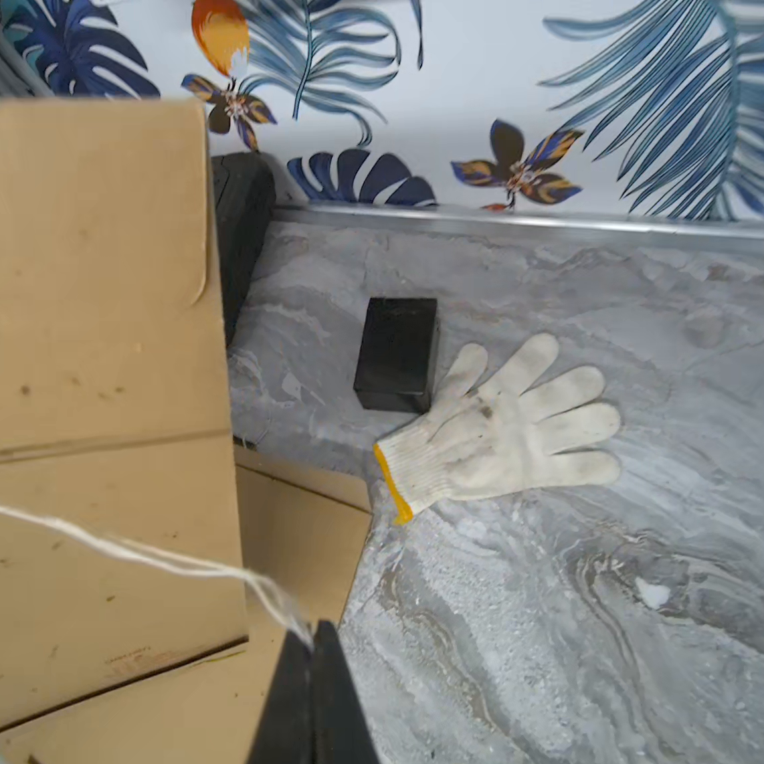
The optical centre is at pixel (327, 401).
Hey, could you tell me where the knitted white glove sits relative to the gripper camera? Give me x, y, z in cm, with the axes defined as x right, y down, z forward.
(17.7, 3.2, 41.3)
